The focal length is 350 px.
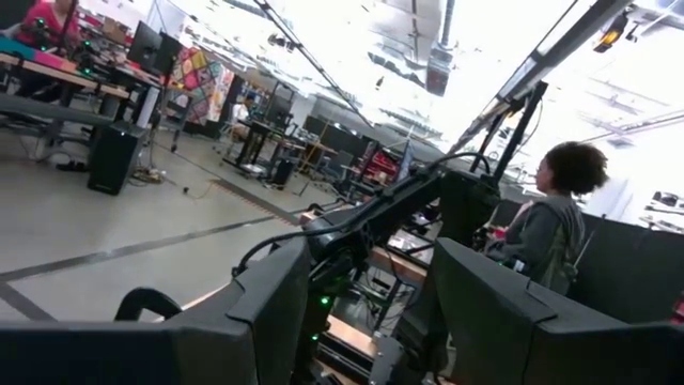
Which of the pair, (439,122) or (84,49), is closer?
(84,49)

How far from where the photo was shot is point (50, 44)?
9.890ft

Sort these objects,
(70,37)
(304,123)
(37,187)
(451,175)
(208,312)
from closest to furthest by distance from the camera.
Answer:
(208,312) → (451,175) → (37,187) → (70,37) → (304,123)

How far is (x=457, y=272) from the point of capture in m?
0.09

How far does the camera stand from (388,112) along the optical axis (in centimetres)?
542.5

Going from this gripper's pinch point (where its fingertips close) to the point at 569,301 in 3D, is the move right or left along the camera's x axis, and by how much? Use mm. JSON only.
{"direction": "right", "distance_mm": 34}

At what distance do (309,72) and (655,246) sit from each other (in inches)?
190.18

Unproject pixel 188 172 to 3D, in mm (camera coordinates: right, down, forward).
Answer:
(-2125, -307, 4711)

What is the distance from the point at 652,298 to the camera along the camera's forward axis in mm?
2678

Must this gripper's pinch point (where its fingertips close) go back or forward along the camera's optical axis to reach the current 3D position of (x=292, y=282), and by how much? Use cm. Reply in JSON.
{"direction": "back", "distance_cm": 2.9}

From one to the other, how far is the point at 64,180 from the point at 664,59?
16.945 feet

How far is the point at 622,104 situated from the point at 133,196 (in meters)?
5.13

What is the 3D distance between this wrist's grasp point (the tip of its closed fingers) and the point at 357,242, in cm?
31.8

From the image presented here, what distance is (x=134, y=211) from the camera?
2954mm

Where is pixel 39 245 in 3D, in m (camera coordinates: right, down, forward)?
(-1.771, 0.292, 1.984)

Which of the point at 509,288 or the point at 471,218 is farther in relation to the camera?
the point at 471,218

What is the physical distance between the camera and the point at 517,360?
0.07 metres

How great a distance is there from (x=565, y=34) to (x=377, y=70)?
353.6 centimetres

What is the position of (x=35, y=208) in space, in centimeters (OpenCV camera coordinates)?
(-209.6, 8.7, 232.5)

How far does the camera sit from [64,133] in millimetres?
3313

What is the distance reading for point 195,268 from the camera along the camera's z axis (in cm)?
250.6

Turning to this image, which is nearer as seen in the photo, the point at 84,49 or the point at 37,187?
the point at 37,187

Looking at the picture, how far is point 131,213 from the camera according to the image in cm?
289.1

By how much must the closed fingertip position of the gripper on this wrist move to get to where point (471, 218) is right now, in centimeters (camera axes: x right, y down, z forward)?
(17.8, 1.6, 40.0)

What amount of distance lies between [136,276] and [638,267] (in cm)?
390.7

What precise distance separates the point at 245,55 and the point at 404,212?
228.77 inches

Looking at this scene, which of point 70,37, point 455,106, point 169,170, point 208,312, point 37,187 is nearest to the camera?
point 208,312
